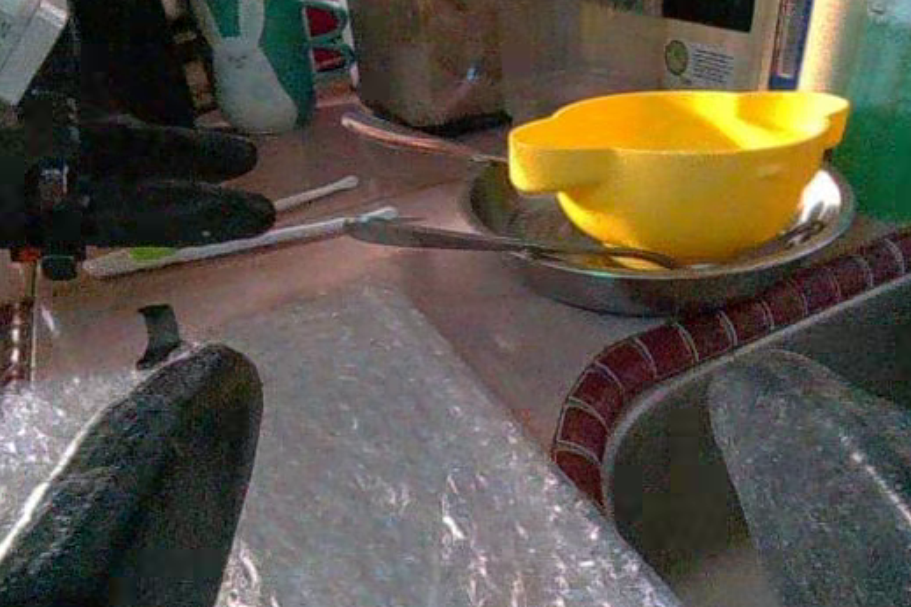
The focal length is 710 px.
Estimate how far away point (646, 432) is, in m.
0.260
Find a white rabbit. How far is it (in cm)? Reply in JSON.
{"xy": [257, 106], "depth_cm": 50.1}
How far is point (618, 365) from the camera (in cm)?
25.7
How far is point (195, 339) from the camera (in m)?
0.295
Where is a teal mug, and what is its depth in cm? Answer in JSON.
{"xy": [248, 11], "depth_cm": 45.9}
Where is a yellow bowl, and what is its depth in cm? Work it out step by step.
Location: (685, 176)
Opposite edges: (511, 176), (813, 176)
Size in the image = 813 − 511 = 302 px
True size ≈ 11.3 cm
Depth = focal length × true size ÷ size in the image = 710 × 11.3 ÷ 302 = 26.6 cm
